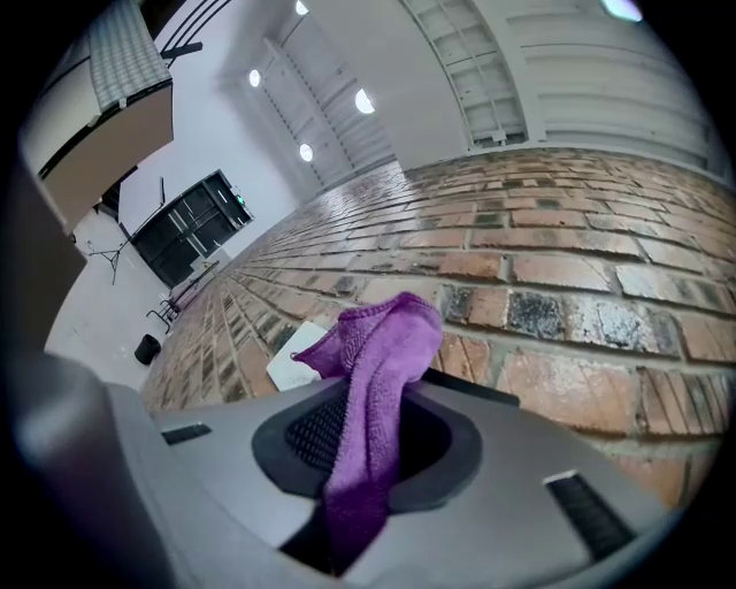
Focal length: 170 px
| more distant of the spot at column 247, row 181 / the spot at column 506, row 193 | The spot at column 247, row 181 |
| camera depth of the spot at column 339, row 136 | 3.7 m |
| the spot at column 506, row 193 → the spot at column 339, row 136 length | 5.3 m |
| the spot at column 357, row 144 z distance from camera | 3.7 m |
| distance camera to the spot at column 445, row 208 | 0.3 m |
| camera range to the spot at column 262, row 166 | 4.2 m |
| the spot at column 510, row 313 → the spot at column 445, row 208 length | 0.3 m |
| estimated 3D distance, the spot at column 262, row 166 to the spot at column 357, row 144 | 3.0 m |
